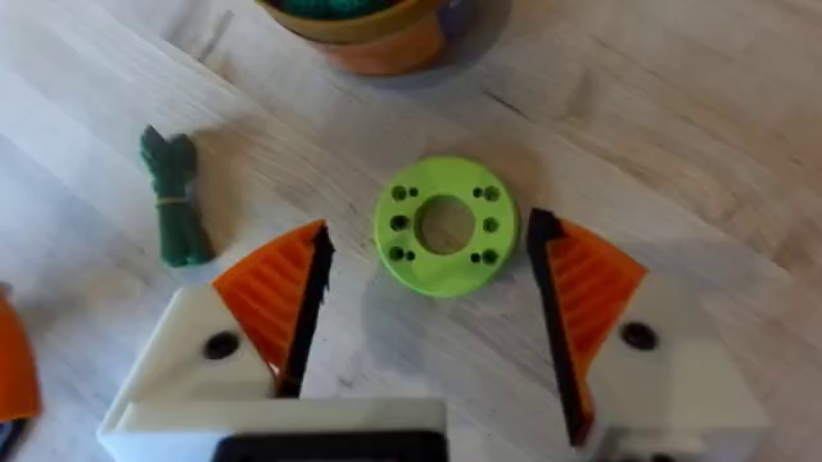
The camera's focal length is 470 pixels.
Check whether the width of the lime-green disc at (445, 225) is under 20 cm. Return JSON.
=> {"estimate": true}
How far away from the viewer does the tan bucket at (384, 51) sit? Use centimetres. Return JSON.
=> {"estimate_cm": 28.6}
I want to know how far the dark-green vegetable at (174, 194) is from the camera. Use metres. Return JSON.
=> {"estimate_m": 0.337}
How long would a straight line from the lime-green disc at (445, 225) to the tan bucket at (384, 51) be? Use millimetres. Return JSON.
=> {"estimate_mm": 117}
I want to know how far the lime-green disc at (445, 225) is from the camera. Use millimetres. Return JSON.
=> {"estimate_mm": 318}
